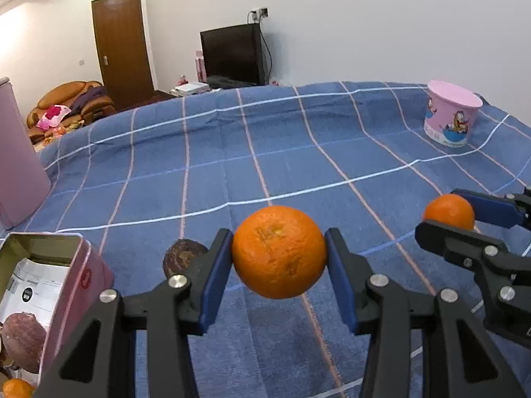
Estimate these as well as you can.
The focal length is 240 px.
Prompt: Is the orange more than 3 cm wide, edge to edge? Yes or no?
Response: Yes.

Prompt: From this vantage point, how far off is the orange, in cm? Reply in plain English.
Response: Looking through the camera, the orange is about 9.8 cm away.

